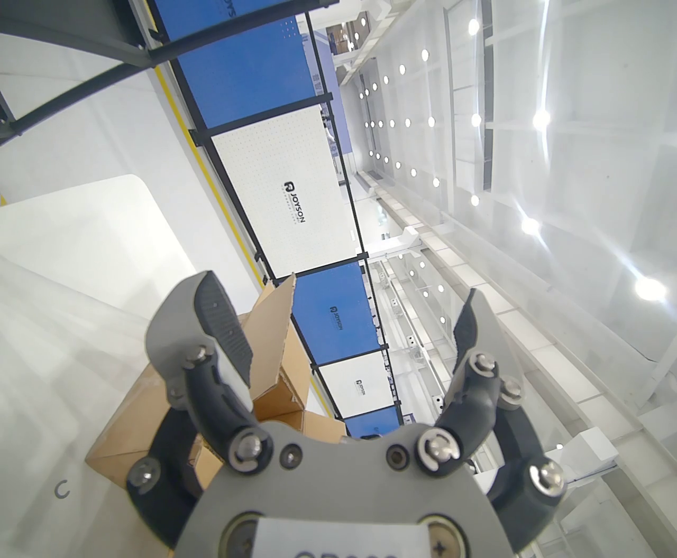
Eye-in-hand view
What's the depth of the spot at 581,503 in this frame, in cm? 607.8 cm.
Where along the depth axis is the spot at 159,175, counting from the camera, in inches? Looks like 59.7 in.
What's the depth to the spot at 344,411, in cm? Approximately 424.0 cm.
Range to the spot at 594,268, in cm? 640.8 cm or so.
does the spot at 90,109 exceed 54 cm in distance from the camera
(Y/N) Y.
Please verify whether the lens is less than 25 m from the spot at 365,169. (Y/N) Y.
